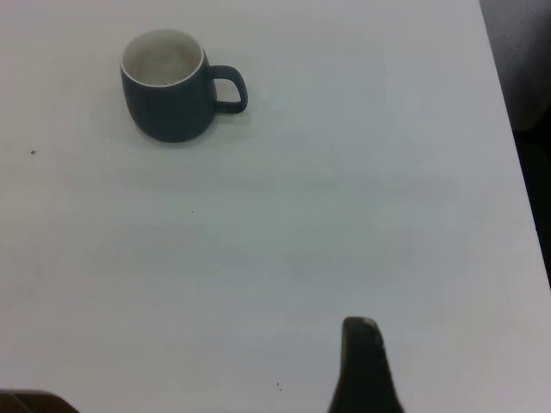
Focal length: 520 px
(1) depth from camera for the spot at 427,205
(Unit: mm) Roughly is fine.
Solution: 540 mm
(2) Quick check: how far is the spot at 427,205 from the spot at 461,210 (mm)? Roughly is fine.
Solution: 35 mm
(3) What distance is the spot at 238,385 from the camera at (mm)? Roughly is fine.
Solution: 451 mm
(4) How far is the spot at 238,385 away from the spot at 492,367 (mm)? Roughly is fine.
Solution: 221 mm
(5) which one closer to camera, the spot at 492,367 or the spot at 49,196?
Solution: the spot at 492,367
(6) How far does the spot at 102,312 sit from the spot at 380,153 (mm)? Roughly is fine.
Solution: 327 mm
